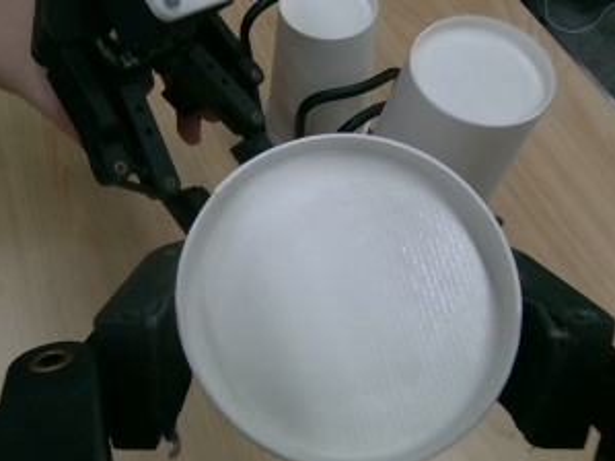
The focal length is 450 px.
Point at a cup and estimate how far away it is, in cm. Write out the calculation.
Pixel: (344, 309)
Edge pixels: (230, 421), (465, 186)
Span in pixels = √((465 - 230)² + (421 - 186)²) = 332 px
Actual span ≈ 5.6 cm
Depth = focal length · actual span / span in pixels = 450 · 5.6 / 332 = 7.6 cm
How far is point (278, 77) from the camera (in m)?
0.28
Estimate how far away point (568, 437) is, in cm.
7.5
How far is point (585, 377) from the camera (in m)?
0.07
